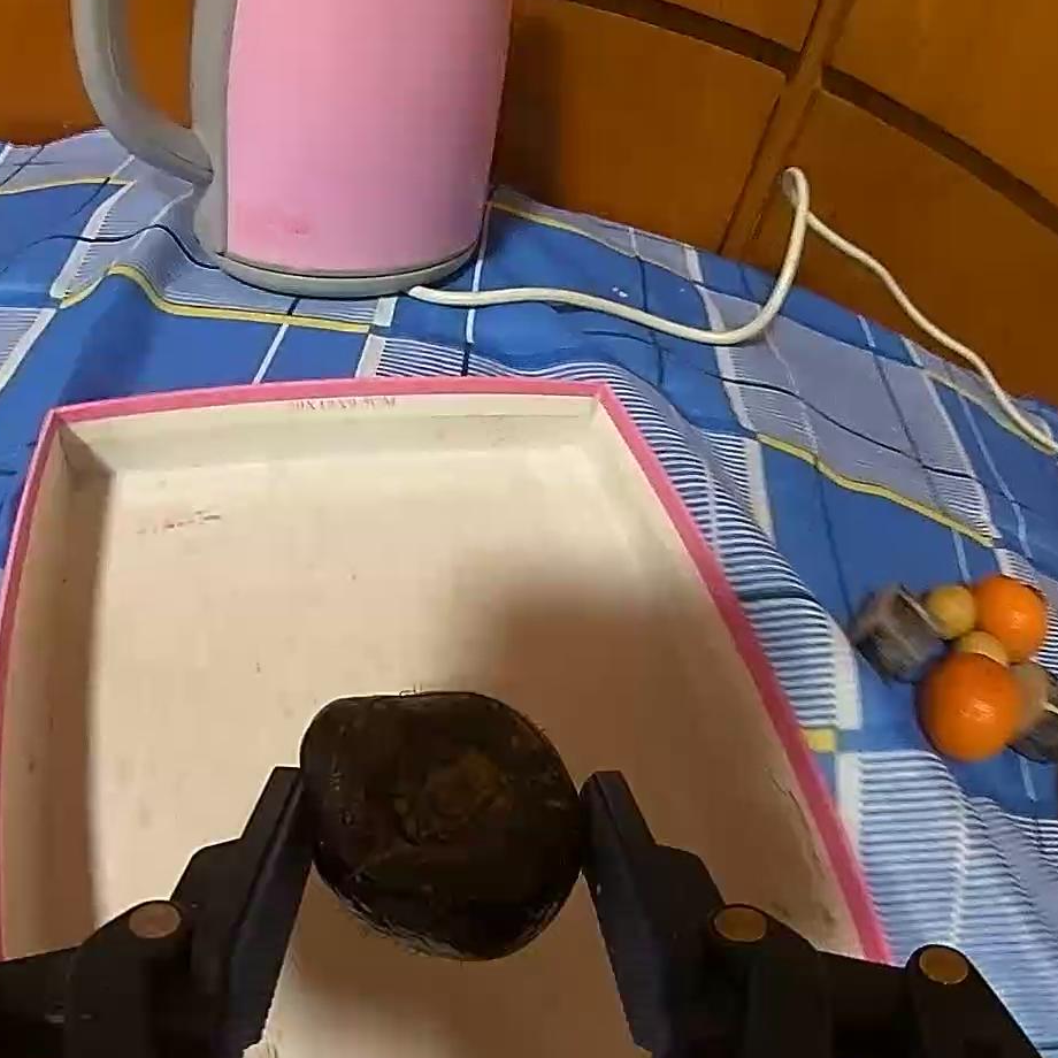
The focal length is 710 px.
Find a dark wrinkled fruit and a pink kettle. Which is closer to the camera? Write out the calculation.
Dark wrinkled fruit: at (446, 802), depth ≈ 10.7 cm
Pink kettle: at (350, 101), depth ≈ 22.2 cm
Compare the depths: 10.7 < 22.2
Answer: dark wrinkled fruit
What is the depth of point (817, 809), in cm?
15.3
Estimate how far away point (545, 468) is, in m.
0.24
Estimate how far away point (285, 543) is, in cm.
20.7
